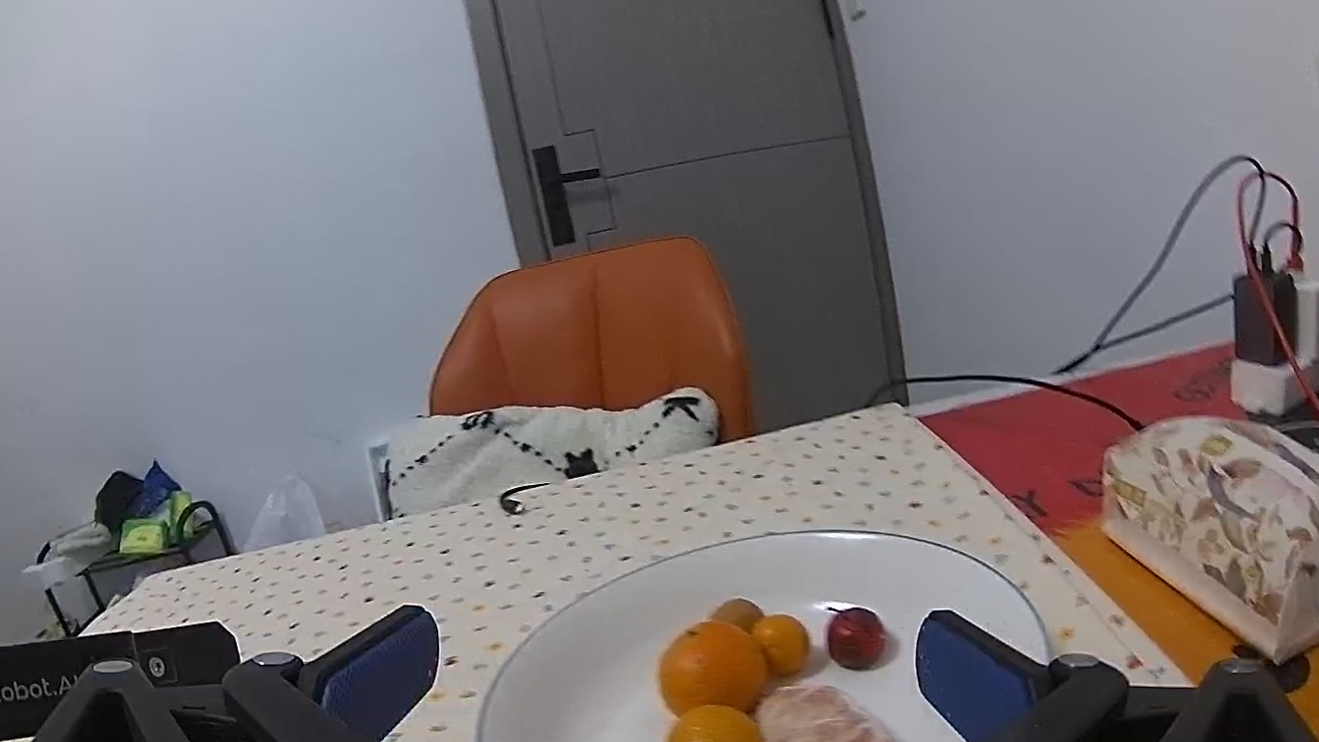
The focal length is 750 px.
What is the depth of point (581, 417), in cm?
94.7
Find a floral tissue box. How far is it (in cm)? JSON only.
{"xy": [1223, 507], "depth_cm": 24.3}
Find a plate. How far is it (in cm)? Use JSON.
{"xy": [577, 720], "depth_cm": 28.1}
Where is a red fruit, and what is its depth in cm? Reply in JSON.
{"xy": [855, 634], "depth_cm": 28.3}
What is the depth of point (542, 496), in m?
0.58
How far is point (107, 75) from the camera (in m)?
1.42
